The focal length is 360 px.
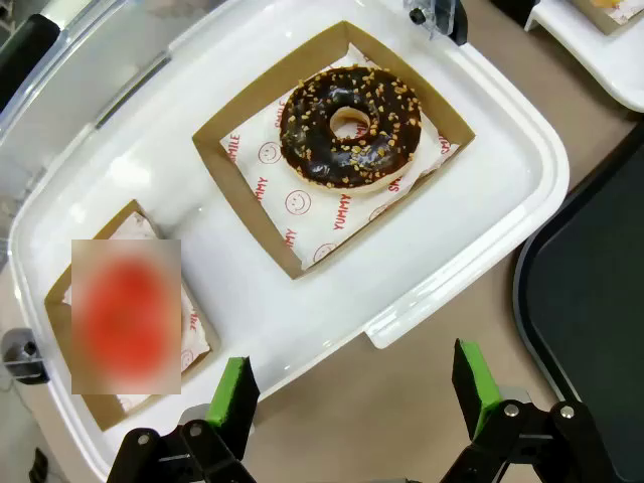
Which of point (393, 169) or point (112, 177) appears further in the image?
point (112, 177)

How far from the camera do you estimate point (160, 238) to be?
266 millimetres

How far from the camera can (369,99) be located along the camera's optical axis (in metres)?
0.211

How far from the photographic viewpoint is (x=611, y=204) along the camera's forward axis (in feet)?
0.687

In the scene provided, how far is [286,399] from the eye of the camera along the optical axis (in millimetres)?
243

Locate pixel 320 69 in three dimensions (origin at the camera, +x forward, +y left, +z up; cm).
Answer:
(24.8, 0.7, 14.3)

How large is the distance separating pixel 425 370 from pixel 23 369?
0.337 m

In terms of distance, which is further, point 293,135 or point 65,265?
point 65,265

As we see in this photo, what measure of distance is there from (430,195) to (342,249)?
68mm

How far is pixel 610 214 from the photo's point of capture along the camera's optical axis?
209 millimetres

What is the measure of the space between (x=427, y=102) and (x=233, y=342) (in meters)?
0.212

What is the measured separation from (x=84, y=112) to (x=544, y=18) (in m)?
0.416

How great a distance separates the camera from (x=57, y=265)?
0.294 metres

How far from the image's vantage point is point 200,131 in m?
0.238

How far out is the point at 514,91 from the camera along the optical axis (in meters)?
0.208

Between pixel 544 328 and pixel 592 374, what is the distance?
0.055 meters

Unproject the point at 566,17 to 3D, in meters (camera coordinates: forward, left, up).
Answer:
(0.219, -0.209, 0.215)

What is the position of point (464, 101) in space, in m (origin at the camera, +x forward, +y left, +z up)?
(0.229, -0.096, 0.113)

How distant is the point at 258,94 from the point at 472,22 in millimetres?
190

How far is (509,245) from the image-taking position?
0.657 feet

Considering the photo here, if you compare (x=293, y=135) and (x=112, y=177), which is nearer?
(x=293, y=135)
